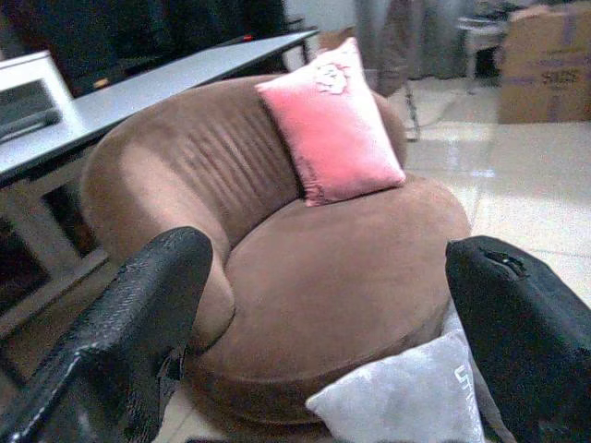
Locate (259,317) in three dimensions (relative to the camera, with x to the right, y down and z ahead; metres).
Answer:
(-0.073, 0.186, 0.721)

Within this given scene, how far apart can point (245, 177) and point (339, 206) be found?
260 mm

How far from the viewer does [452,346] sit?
62.2cm

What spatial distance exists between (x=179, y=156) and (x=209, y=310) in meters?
0.388

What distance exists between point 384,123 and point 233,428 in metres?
0.898

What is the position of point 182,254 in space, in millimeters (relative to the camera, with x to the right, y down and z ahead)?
(-26, 8, 85)

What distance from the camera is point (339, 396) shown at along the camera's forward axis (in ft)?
1.930

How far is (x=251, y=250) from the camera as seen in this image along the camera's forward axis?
0.917 meters

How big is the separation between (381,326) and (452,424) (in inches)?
7.05

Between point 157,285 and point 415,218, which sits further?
point 415,218

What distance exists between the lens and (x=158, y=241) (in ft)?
0.294

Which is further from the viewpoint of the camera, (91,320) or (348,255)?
(348,255)

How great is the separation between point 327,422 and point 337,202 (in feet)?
1.829

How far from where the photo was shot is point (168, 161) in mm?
867

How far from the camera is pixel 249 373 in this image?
674 mm

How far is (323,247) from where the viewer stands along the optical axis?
0.828m

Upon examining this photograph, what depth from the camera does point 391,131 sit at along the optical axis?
1058 millimetres

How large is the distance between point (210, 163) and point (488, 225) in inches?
41.23

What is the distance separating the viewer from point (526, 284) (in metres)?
0.074

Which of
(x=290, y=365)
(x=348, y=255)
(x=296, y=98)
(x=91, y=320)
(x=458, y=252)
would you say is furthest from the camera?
(x=296, y=98)

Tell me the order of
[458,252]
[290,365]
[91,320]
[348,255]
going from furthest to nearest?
[348,255]
[290,365]
[458,252]
[91,320]

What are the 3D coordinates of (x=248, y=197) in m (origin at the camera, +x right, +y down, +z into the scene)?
(-0.131, -0.062, 1.012)
